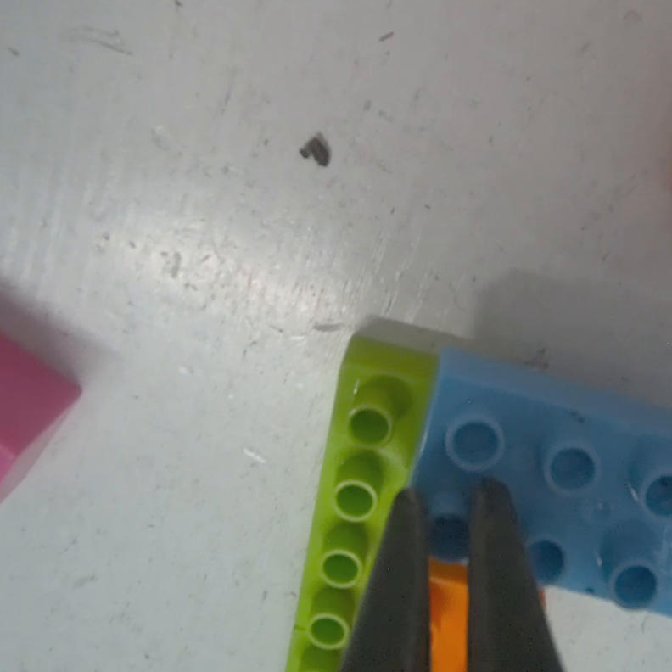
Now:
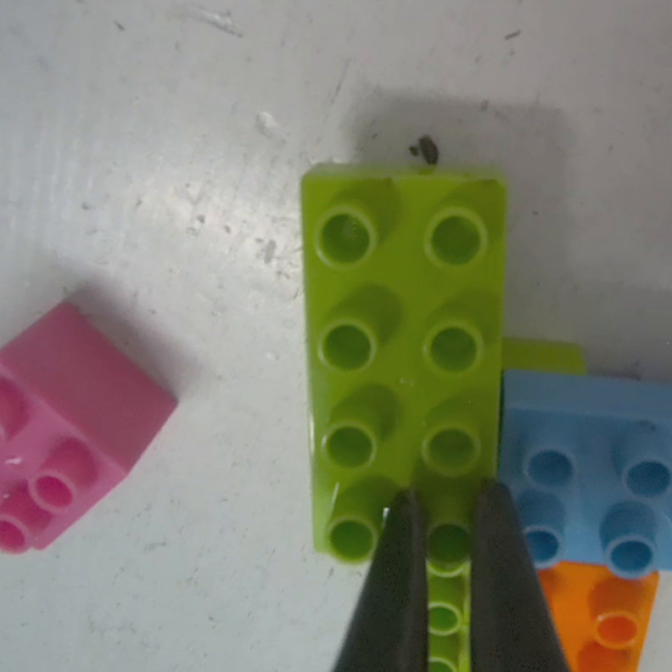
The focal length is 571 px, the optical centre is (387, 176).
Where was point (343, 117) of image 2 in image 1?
[234, 125]
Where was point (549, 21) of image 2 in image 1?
[419, 22]
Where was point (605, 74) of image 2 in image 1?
[476, 68]
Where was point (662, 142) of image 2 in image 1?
[537, 129]
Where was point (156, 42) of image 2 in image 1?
[50, 64]
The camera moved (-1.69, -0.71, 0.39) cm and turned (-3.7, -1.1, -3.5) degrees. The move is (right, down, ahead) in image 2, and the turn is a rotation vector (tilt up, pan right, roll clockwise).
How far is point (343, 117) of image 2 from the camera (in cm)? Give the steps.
Match in image 1: (234, 125)
Lens distortion: small
Without the rotation = (234, 125) rotated by (3.7, 1.1, 3.5) degrees = (249, 79)
Shift in x = 249 - 343 = -94 px
Pixels from centre = 249 - 387 = -138 px
Depth = (focal length * move right - pixels from centre * move ahead) / shift = (571 * (-1.69) - (-138) * 0.39) / (-94) = (-964.99 - (-53.82)) / (-94) = -911.17 / (-94) = 9.7 cm
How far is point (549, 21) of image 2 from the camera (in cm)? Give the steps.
Match in image 1: (419, 22)
Lens distortion: small, but non-square pixels can throw off triangulation
Depth by eye ~ 9.1 cm
